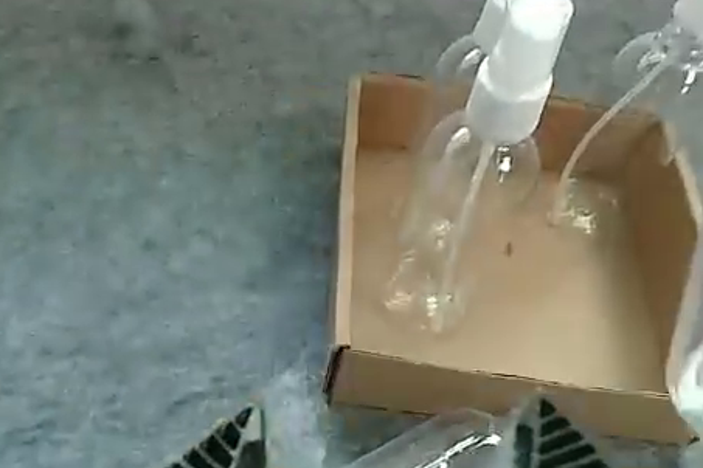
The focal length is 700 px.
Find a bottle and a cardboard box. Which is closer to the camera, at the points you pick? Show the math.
Bottle: pixel (480, 158), depth ≈ 22.7 cm
Cardboard box: pixel (573, 313), depth ≈ 31.2 cm
Depths: 22.7 < 31.2
Closer: bottle
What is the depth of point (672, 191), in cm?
31.4
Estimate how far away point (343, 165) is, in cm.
29.1
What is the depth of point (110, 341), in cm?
28.0
